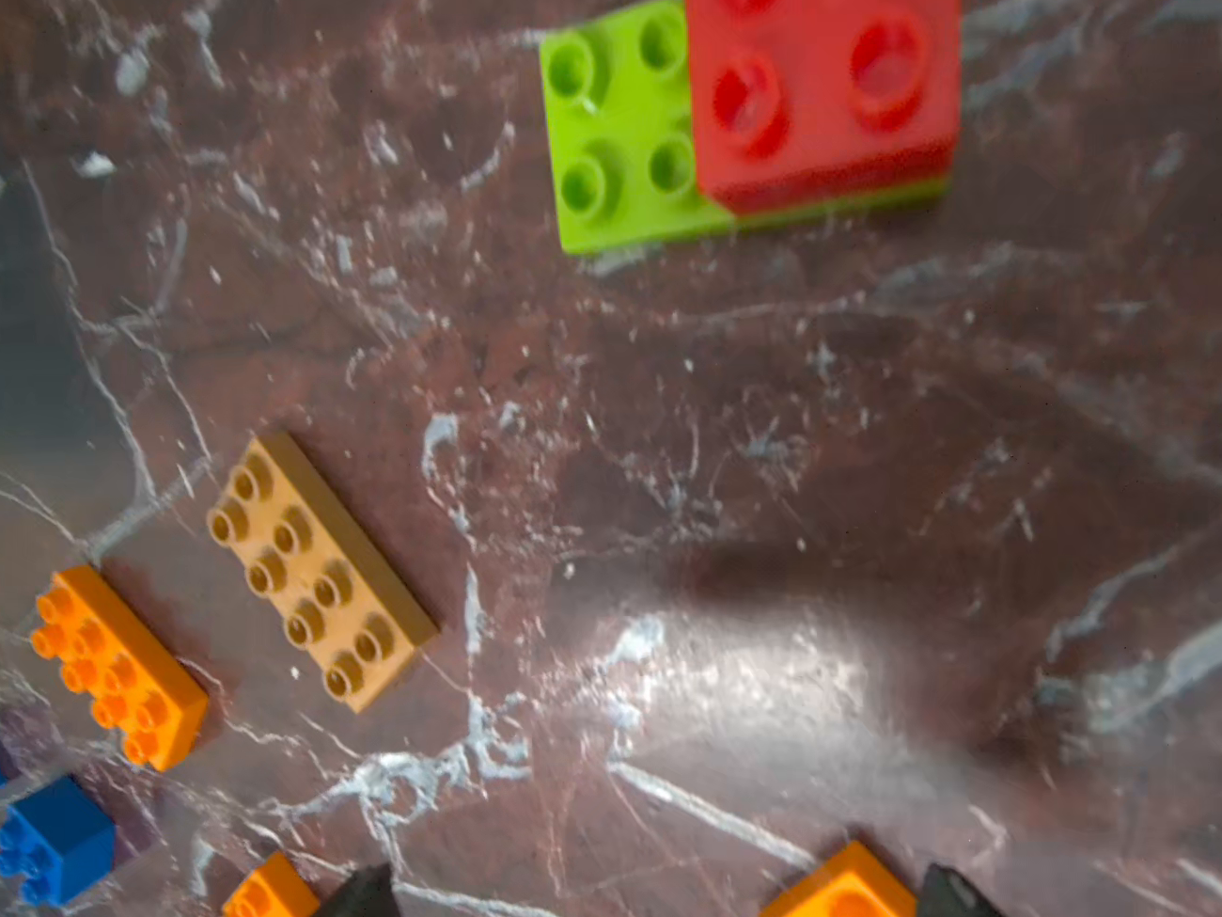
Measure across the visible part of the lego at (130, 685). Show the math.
True span ≈ 6.6 cm
Edges: (47, 591), (189, 751)
Apparent span = √((189 − 47)² + (751 − 591)²) = 214 px
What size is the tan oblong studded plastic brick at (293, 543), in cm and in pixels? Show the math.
True span ≈ 6.3 cm
Edges: (235, 468), (395, 676)
Apparent span = √((395 − 235)² + (676 − 468)²) = 262 px
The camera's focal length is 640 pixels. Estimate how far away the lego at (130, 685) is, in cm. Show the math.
Depth = focal length × true span / apparent span = 640 × 6.6 / 214 = 19.7 cm
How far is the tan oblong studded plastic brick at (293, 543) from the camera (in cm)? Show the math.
Depth = focal length × true span / apparent span = 640 × 6.3 / 262 = 15.4 cm
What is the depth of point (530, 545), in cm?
14.5
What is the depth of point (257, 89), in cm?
14.3
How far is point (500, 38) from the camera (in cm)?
11.9
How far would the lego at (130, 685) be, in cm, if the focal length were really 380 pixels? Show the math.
Depth = focal length × true span / apparent span = 380 × 6.6 / 214 = 11.7 cm
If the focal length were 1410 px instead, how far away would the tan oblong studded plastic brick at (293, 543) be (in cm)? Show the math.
Depth = focal length × true span / apparent span = 1410 × 6.3 / 262 = 33.9 cm
